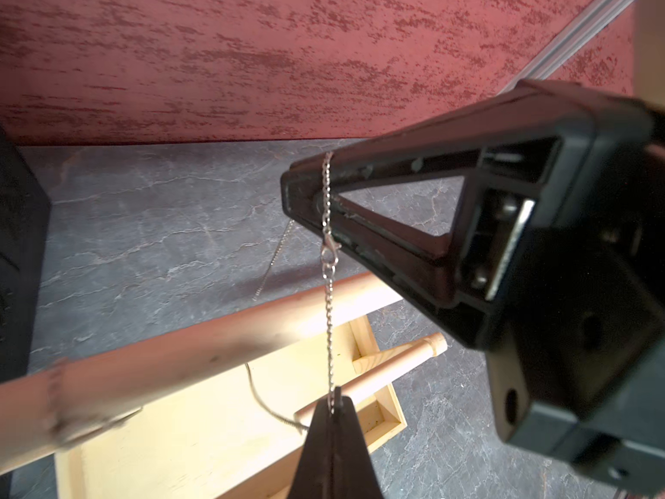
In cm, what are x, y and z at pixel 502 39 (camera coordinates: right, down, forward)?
(27.9, -32.2, 47.3)

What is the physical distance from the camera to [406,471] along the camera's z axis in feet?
1.18

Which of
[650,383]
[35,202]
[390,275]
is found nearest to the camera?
[650,383]

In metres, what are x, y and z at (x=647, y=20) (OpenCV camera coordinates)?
(0.080, -0.054, 0.073)

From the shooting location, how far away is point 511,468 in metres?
0.43

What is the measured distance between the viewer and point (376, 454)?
0.35m

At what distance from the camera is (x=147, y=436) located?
266mm

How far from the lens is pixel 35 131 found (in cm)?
32.3

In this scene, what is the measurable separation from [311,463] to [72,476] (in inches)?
10.42

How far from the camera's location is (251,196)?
0.41 metres

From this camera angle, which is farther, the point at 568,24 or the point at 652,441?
the point at 568,24

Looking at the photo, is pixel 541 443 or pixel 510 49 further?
pixel 510 49

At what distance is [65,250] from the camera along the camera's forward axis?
0.965 ft

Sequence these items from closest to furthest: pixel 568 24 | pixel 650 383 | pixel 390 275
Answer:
pixel 650 383 < pixel 390 275 < pixel 568 24

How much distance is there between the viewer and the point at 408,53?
1.386 feet

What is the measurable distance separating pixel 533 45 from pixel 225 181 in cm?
58.0

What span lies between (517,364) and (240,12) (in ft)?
1.18

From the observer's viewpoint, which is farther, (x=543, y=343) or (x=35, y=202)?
(x=35, y=202)

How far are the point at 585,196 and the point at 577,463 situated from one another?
0.179ft

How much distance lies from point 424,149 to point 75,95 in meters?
0.39

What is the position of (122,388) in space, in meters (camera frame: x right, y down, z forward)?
(-0.059, 0.036, 0.082)

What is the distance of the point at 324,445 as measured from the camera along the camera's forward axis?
0.242 ft

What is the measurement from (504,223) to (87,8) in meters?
0.35
